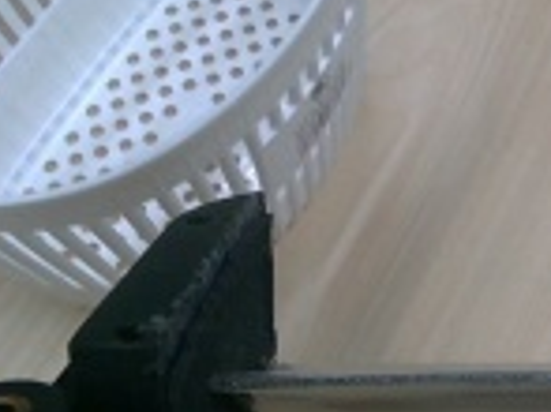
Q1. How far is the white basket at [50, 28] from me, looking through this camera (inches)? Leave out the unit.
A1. 11.3

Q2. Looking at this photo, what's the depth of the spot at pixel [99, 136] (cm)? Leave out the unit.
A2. 29.7

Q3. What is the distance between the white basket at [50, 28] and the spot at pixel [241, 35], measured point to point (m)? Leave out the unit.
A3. 0.064

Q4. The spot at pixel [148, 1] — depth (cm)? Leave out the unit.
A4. 31.4

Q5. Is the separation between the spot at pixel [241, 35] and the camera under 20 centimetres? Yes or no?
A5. No

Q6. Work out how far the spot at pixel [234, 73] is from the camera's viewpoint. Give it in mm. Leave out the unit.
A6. 302

